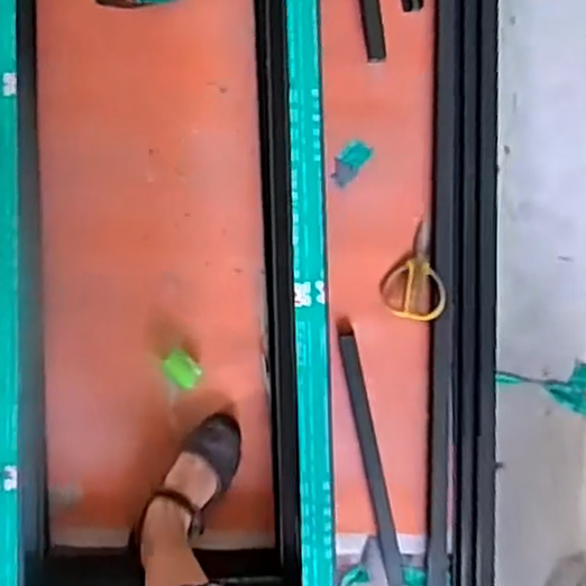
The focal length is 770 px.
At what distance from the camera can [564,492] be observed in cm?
141.1

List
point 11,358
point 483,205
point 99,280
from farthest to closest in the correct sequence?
point 483,205, point 99,280, point 11,358

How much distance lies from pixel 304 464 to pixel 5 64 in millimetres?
720

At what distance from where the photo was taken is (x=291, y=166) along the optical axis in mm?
1126

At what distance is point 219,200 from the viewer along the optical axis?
122.9cm

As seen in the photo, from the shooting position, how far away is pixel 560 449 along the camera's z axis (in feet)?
4.62

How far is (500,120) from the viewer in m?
1.33

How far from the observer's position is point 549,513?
1401 mm

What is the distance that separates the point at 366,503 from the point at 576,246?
55.1 centimetres

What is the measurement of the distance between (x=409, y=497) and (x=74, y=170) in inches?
29.28

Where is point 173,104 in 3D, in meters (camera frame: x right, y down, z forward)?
(-0.192, -0.302, 1.197)

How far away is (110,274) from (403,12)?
64.1cm

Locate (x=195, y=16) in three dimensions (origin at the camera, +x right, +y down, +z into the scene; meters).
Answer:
(-0.159, -0.455, 1.214)

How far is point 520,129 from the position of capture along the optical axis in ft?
4.45

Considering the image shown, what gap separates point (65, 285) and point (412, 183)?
0.58 metres

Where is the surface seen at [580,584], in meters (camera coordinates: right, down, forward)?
(0.444, 0.458, 1.403)

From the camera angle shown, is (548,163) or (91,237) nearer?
(91,237)

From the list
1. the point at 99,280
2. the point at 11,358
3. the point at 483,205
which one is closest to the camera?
the point at 11,358

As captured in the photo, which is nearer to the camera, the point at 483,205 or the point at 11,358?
the point at 11,358

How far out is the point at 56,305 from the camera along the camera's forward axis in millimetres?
1150

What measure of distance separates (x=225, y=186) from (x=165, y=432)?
403 mm

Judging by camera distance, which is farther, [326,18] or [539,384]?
[539,384]

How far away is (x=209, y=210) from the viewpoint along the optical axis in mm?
1224
